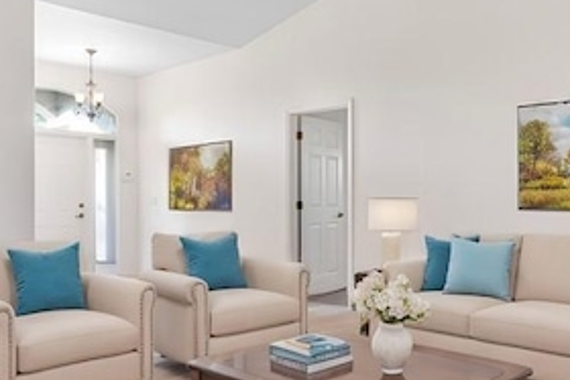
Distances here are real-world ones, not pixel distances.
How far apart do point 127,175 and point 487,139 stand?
519 cm

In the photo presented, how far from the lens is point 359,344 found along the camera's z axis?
273cm

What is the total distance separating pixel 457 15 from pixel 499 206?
1.62 m

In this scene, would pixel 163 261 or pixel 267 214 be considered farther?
pixel 267 214

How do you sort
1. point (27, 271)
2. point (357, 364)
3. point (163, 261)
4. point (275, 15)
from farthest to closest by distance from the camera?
point (275, 15)
point (163, 261)
point (27, 271)
point (357, 364)

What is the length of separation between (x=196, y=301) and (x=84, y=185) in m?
4.80

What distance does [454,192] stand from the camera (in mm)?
4942

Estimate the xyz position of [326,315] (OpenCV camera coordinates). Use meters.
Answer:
(0.41, 1.20, 5.72)

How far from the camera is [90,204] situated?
808 cm

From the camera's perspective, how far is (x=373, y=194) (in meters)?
5.55

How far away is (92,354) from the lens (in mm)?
3212

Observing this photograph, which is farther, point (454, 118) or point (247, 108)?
point (247, 108)

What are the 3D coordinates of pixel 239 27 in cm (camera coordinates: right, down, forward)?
(-46, -169, 644)

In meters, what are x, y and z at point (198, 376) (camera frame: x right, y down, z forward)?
(-0.33, 0.74, 2.39)

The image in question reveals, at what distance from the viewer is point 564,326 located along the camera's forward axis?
3.31 metres

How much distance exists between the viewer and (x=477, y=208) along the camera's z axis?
15.7 feet

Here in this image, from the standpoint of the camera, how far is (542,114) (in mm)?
4423

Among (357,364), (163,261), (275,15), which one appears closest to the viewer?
(357,364)

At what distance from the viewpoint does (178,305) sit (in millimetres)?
3853

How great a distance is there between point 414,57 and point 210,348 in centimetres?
304

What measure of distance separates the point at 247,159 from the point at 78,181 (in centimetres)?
250

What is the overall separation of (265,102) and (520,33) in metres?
2.92

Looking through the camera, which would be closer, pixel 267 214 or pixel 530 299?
pixel 530 299
